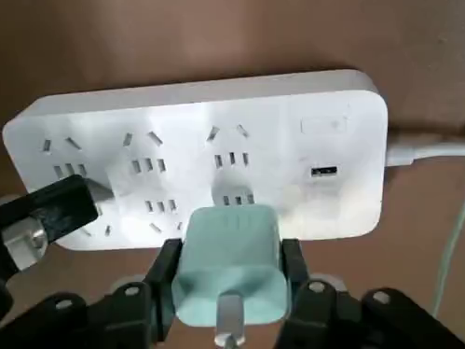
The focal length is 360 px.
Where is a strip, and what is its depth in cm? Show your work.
Position in the image: (198, 134)
Endpoints: (21, 179), (385, 150)
Span in the image = √((385 − 21)² + (179 − 150)²) = 365 px
True span ≈ 18.2 cm
Distance = focal length × true span / span in the image = 360 × 18.2 / 365 = 18.0 cm
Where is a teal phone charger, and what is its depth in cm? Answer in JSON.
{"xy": [229, 258], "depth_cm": 13.0}
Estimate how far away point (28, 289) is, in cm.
26.1
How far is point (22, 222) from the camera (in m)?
0.155
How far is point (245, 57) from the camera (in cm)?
17.9
